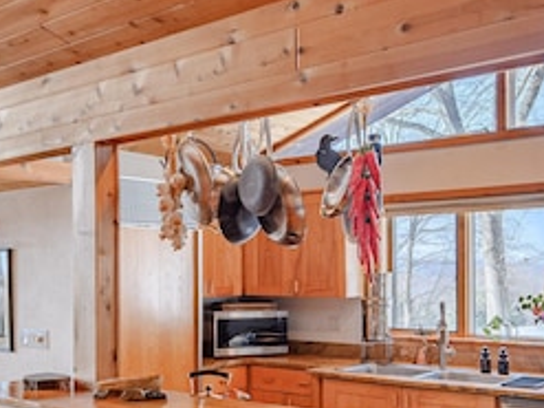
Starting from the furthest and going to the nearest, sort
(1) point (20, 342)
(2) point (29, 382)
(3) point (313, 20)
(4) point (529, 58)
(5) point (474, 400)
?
(1) point (20, 342) → (5) point (474, 400) → (2) point (29, 382) → (3) point (313, 20) → (4) point (529, 58)

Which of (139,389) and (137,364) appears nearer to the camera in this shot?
(139,389)

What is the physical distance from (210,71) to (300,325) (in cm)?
328

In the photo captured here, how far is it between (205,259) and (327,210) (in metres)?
2.51

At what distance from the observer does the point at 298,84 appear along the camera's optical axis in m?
2.31

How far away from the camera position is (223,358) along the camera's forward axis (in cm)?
486

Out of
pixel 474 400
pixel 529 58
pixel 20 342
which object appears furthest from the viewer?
pixel 20 342

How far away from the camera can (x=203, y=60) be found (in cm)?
260

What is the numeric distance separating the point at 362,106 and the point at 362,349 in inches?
116

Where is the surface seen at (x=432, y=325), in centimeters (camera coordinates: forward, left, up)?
(498, -112, -86)

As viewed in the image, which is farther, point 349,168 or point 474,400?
point 474,400

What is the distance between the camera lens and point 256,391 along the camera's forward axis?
4.91m

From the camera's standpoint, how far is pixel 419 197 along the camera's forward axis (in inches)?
194

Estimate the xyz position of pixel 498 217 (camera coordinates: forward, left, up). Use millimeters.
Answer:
(4788, -1498, -100)

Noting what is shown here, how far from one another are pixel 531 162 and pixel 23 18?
317 cm

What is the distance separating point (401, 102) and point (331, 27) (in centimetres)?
300

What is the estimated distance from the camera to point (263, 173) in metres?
2.53

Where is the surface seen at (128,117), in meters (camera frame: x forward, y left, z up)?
(2.83, 0.57, 0.33)

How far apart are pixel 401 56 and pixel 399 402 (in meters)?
2.70

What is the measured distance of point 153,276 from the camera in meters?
4.37

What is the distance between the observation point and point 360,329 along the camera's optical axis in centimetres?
520

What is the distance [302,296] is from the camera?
522 centimetres

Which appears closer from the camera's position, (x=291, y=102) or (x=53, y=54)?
(x=291, y=102)
